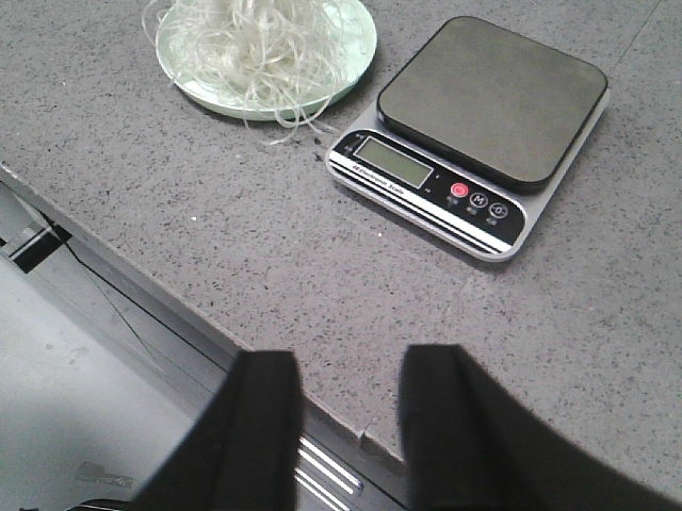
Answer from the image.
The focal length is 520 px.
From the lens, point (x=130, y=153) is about 39.5 centimetres away.
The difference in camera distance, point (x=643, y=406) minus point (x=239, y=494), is 22.9 centimetres.
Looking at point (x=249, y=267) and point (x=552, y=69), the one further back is point (x=552, y=69).
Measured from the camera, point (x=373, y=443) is 29.2 centimetres away.
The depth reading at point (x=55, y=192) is 37.3 centimetres.
